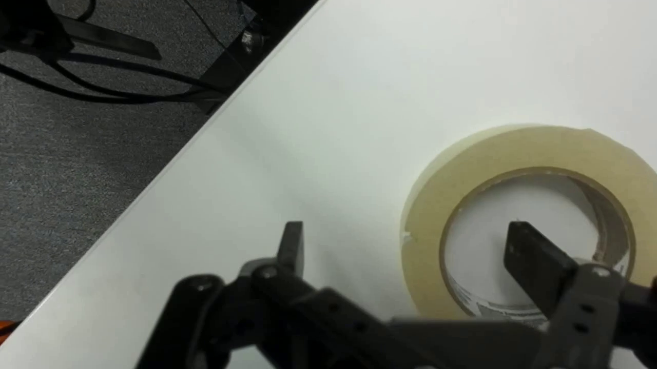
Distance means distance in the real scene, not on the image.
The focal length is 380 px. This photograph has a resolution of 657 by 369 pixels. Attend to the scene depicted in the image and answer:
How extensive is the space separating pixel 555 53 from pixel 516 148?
57 mm

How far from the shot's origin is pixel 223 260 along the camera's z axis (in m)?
0.23

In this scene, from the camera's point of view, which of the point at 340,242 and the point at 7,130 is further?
the point at 7,130

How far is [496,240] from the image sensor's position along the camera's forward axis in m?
0.20

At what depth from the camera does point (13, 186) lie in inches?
46.01

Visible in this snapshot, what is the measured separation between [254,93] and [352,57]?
5.6cm

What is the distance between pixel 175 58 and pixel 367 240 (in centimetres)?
97.4

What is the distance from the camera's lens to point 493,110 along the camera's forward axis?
188mm

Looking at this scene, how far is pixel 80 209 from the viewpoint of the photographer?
1148 mm

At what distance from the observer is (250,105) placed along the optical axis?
0.20m

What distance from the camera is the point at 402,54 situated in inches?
7.44

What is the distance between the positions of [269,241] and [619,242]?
0.18 m

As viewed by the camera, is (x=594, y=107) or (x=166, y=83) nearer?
(x=594, y=107)

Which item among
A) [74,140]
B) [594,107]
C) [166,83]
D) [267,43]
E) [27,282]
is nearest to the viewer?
[594,107]

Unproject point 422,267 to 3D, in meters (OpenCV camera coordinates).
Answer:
(0.044, 0.039, 0.178)

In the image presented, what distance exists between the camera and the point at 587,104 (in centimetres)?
18.1

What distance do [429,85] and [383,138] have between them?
3.5 cm

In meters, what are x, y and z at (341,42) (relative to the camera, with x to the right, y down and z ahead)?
(0.005, -0.073, 0.192)

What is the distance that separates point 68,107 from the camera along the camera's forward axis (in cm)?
108.8

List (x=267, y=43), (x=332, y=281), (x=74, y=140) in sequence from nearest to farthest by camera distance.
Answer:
(x=332, y=281), (x=267, y=43), (x=74, y=140)

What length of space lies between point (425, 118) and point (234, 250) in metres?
0.13

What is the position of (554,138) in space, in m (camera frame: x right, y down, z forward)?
(0.094, -0.020, 0.159)

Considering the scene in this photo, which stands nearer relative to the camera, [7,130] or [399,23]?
[399,23]
